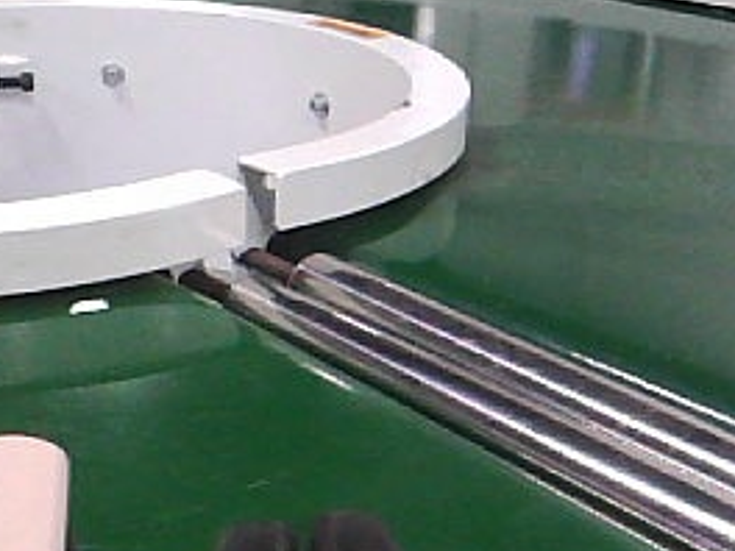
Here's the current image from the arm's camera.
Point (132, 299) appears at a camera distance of 64.3cm.
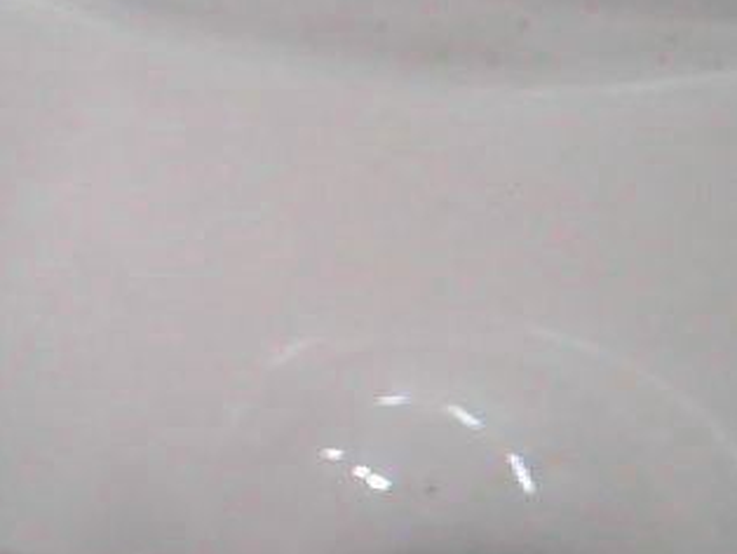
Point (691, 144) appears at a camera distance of 12.0cm.
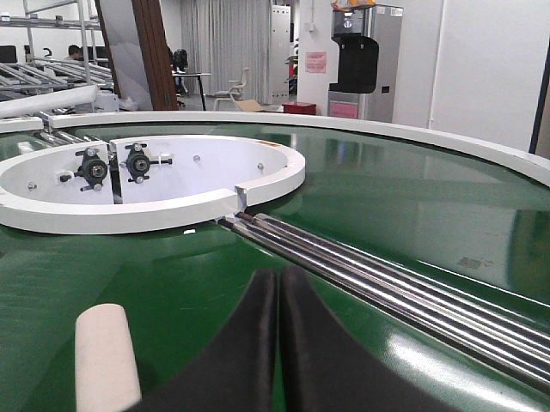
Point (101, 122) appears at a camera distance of 155.2cm.
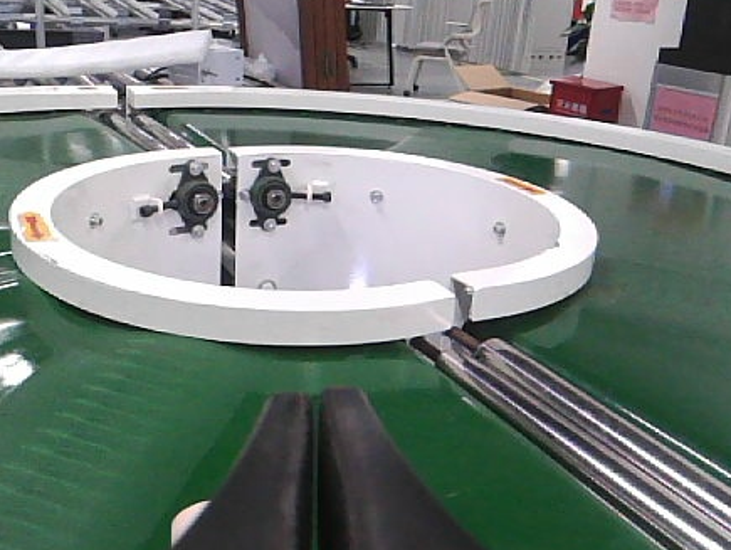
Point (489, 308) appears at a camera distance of 74.4cm.
